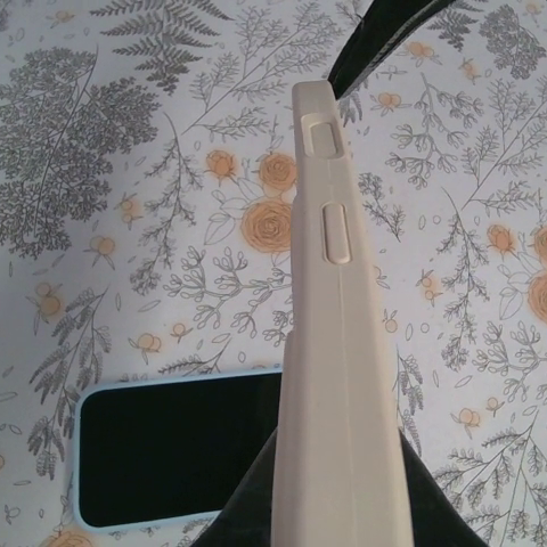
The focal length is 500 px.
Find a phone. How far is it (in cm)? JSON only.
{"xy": [171, 435], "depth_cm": 27.1}
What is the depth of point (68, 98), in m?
0.333
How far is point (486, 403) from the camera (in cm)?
31.6
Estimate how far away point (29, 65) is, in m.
0.336
